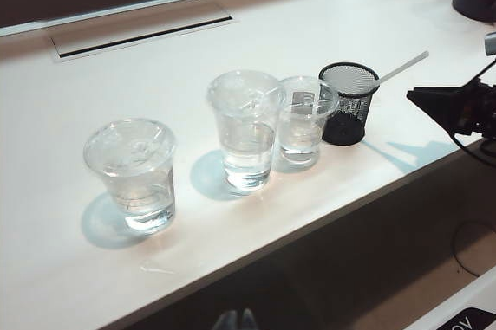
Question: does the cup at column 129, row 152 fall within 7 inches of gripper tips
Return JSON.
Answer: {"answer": false}

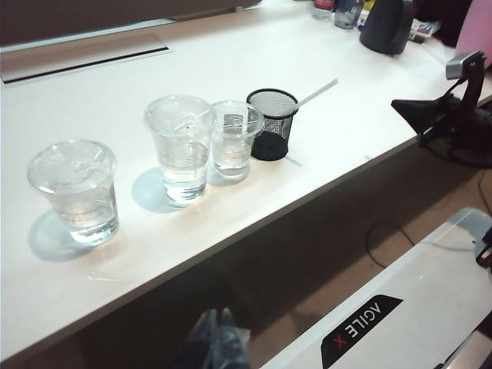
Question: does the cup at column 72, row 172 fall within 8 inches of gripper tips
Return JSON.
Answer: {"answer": false}

